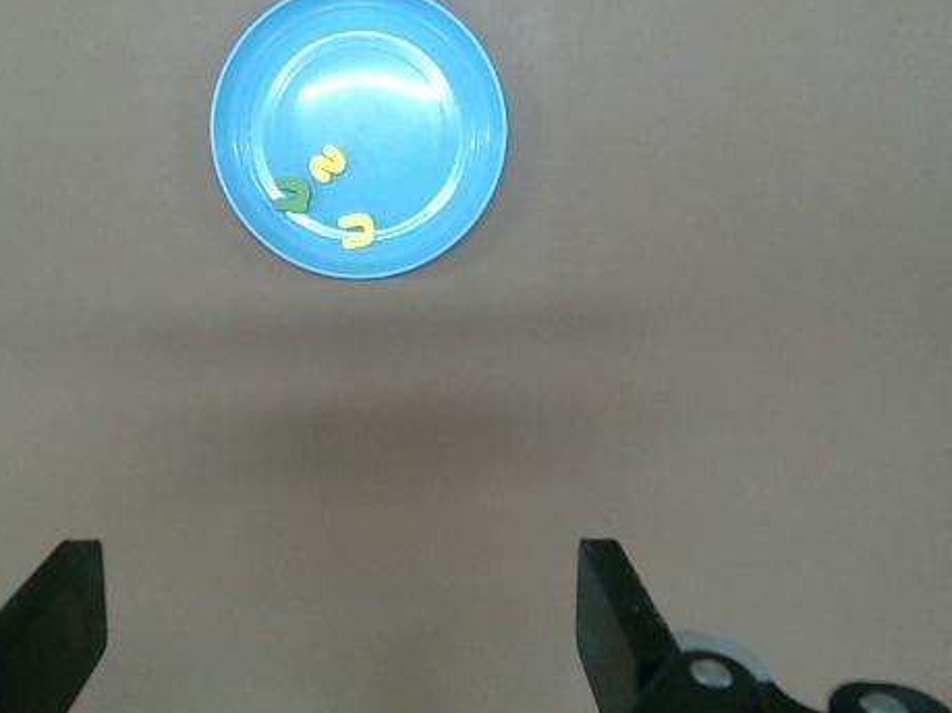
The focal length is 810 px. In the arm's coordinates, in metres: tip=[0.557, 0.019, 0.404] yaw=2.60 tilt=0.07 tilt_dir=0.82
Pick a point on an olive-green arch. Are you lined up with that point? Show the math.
Olive-green arch: pixel (291, 193)
Where the gripper would land: (388, 253)
Offset right in the image ≈ -0.066 m
Offset up in the image ≈ 0.042 m
Image right, in the arm's axes = (cos(yaw), sin(yaw)) = (cos(2.60), sin(2.60)) = (-0.857, 0.516)
Image up, in the arm's axes = (-sin(yaw), cos(yaw)) = (-0.516, -0.857)
Move = offset right × image right + offset up × image up = -0.066 × (-0.857, 0.516) + 0.042 × (-0.516, -0.857) = (0.035, -0.070) m
New position = tip + move = (0.557, 0.019) + (0.035, -0.070) = (0.592, -0.051) m
Length of the move = √(0.035² + (-0.070)²) = 0.078 m
Lined up (within 0.02 m)? 0.078 ≥ 0.02, so no
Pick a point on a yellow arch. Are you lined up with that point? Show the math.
Yellow arch: pixel (357, 231)
Where the gripper would land: (388, 253)
Offset right in the image ≈ -0.021 m
Offset up in the image ≈ 0.015 m
Image right, in the arm's axes = (cos(yaw), sin(yaw)) = (cos(2.60), sin(2.60)) = (-0.857, 0.516)
Image up, in the arm's axes = (-sin(yaw), cos(yaw)) = (-0.516, -0.857)
Move = offset right × image right + offset up × image up = -0.021 × (-0.857, 0.516) + 0.015 × (-0.516, -0.857) = (0.010, -0.024) m
New position = tip + move = (0.557, 0.019) + (0.010, -0.024) = (0.567, -0.005) m
Length of the move = √(0.010² + (-0.024)²) = 0.026 m
Lined up (within 0.02 m)? 0.026 ≥ 0.02, so no
